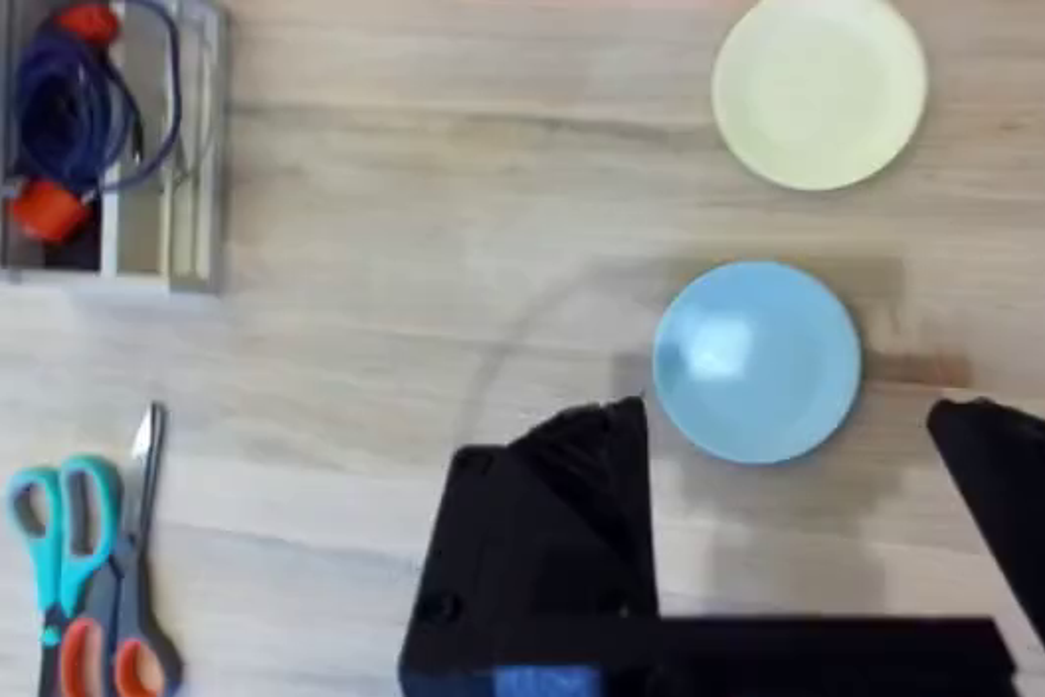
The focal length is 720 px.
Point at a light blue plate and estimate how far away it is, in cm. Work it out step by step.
Pixel: (757, 345)
Opposite edges: (654, 362), (859, 362)
Size in pixels = 859 - 654 = 205 px
Physical size ≈ 11.5 cm
Distance from the camera = focal length · physical size / size in pixels = 720 · 11.5 / 205 = 40.4 cm
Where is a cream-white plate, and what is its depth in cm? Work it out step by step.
Pixel: (818, 86)
Opposite edges: (713, 95), (925, 95)
Size in pixels = 925 - 713 = 212 px
Physical size ≈ 11.5 cm
Distance from the camera = focal length · physical size / size in pixels = 720 · 11.5 / 212 = 39.1 cm
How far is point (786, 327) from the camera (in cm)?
41.0
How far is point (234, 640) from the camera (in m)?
0.47
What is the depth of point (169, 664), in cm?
46.8
